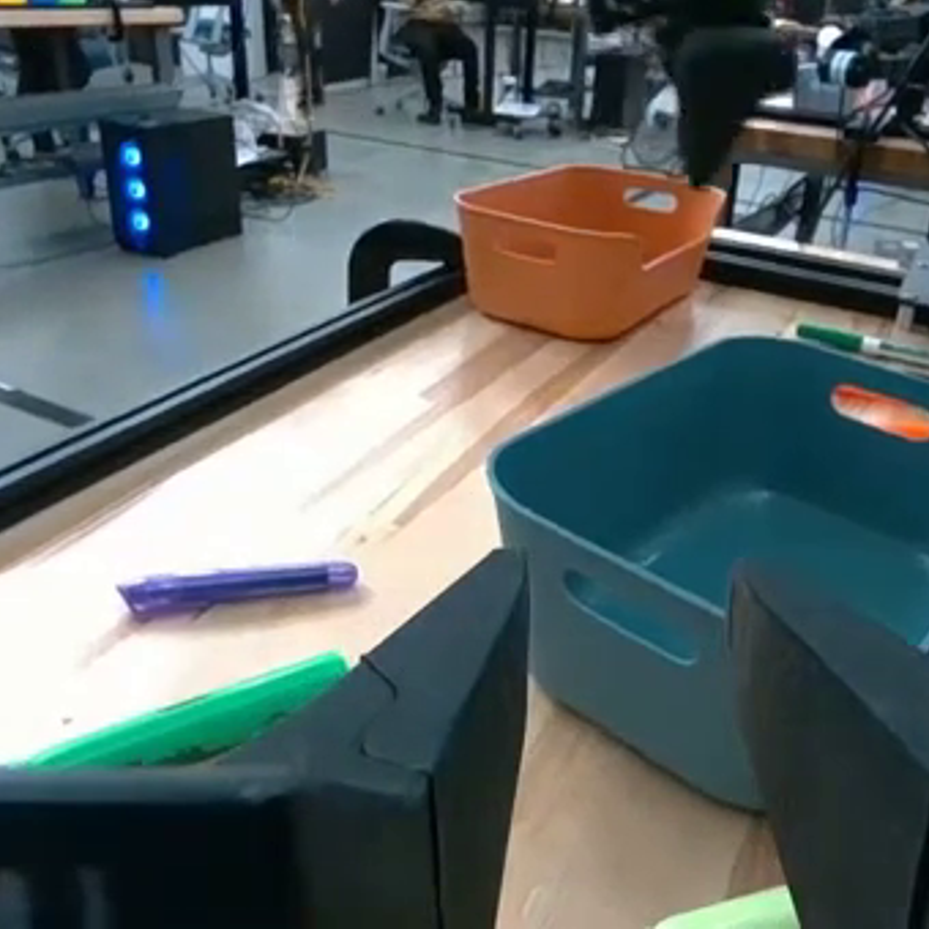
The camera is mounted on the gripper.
If the gripper moves right in the camera's view, relative to the green marker near (178, 736) is it heading toward it or away from it?
away from it
Which side of the frame should the arm head for if it wants to avoid the purple marker near (170, 591): right or left?
right
In a top-to-bottom list of what's in the photo, would the green marker near (178, 736) be placed ahead of the purple marker near (170, 591)?
no
